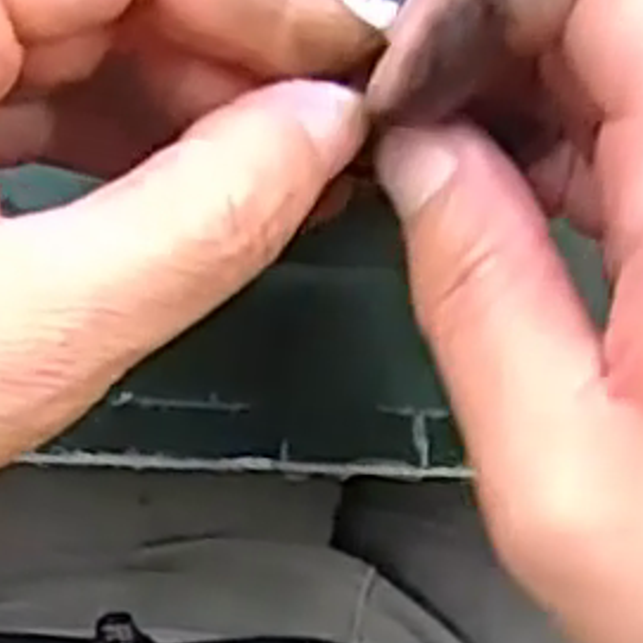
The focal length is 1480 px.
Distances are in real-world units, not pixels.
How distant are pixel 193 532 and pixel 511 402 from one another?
25.0cm

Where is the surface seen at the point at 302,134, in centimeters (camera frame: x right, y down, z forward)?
(-0.3, -2.5, 19.9)

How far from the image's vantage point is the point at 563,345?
198 mm

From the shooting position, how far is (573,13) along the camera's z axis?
18.9 cm

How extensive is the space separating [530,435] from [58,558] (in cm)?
25.4

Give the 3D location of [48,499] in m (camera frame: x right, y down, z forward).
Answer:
(-0.077, 0.050, 0.421)

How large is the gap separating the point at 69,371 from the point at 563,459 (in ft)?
0.208

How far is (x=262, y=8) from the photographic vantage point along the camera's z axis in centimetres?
19.5

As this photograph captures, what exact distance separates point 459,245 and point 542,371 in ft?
0.072

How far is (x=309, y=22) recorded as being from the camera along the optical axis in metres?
0.199

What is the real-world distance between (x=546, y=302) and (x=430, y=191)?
0.024 m

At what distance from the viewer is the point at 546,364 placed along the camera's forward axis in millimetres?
197

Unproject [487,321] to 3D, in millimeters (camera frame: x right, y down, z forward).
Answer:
(22, 0, 200)

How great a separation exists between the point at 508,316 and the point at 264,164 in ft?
0.127

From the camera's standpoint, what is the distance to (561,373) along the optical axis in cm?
19.6

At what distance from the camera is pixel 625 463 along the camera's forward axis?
18.9 cm

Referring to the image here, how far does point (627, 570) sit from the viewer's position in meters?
0.188

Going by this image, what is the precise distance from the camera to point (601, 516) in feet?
0.620
